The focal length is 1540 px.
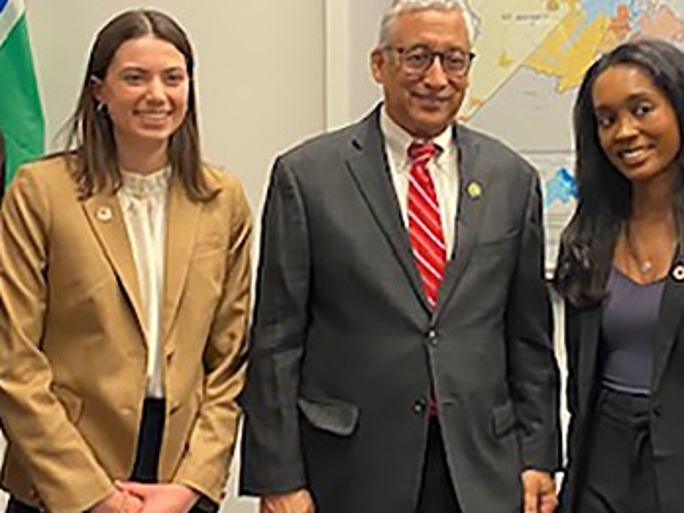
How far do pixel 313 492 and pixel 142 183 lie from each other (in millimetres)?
549

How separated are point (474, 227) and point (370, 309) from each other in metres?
0.21

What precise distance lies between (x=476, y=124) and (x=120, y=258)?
3.95 ft

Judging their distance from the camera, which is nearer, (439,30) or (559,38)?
(439,30)

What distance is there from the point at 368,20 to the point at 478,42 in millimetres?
259

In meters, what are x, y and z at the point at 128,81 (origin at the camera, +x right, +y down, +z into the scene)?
(-0.32, -0.26, 2.32)

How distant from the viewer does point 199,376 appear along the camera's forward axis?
2.38 m

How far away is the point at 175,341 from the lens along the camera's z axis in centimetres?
235

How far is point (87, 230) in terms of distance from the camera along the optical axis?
232 cm

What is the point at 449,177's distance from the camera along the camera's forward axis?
2.45 m

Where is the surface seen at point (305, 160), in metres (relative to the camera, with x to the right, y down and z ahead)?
(-0.06, -0.15, 2.45)

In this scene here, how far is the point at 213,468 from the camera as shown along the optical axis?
7.73 ft

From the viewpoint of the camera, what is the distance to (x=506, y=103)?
3.30m

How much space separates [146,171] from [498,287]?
0.58 metres

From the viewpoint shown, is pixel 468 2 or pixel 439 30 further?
pixel 468 2

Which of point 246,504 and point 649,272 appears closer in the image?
point 649,272

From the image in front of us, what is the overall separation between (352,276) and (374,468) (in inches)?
11.8

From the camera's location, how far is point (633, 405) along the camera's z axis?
7.33 feet

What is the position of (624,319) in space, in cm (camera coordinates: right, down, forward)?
(42, 9, 225)

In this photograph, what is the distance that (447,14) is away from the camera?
7.71 feet

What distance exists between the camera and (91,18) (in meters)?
3.66
